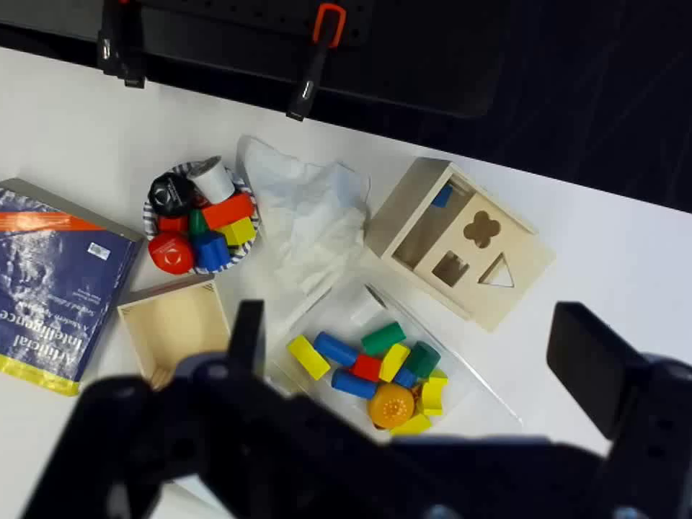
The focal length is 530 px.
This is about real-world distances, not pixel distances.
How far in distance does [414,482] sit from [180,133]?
69.2 centimetres

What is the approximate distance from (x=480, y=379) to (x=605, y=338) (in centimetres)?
74.7

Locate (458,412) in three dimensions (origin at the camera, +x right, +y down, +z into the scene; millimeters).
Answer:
(178, 244, 856)

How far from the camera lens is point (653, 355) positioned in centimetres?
89.2

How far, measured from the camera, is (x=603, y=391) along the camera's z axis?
0.447 ft

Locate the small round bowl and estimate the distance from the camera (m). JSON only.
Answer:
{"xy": [151, 222], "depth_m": 0.653}

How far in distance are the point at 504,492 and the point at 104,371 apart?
75.0cm

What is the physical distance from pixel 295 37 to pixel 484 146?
3.719 feet

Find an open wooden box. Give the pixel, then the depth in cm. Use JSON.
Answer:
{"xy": [176, 325], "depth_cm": 73.0}

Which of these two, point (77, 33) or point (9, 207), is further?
point (9, 207)

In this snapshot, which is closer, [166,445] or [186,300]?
[166,445]

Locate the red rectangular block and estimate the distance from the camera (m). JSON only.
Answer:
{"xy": [229, 211], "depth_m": 0.655}

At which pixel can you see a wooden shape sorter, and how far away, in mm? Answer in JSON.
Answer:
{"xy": [454, 238], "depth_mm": 666}

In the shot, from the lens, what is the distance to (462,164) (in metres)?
0.772

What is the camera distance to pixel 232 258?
68.8 cm

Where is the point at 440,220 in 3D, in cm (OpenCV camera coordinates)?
(12.0, -5.0, 68.7)

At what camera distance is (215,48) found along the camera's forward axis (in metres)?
0.546

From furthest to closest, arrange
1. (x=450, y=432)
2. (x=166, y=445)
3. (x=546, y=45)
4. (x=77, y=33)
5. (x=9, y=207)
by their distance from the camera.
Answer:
(x=546, y=45)
(x=450, y=432)
(x=9, y=207)
(x=77, y=33)
(x=166, y=445)

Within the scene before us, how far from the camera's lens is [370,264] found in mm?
782

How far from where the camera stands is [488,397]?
85.9 centimetres

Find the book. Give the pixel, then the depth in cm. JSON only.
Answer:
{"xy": [33, 288], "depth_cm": 63.4}

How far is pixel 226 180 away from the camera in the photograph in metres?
0.628
